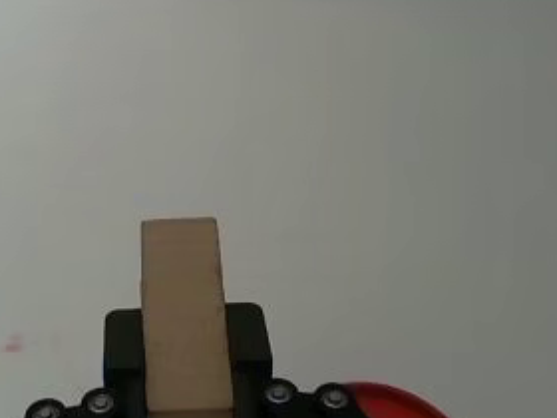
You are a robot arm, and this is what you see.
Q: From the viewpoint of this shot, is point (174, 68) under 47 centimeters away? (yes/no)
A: Yes.
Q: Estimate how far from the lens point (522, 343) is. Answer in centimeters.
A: 28.9
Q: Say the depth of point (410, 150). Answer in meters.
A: 0.346
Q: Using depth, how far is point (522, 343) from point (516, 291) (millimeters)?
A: 21
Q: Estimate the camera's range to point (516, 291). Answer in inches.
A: 11.9
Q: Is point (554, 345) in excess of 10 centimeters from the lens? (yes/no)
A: Yes.
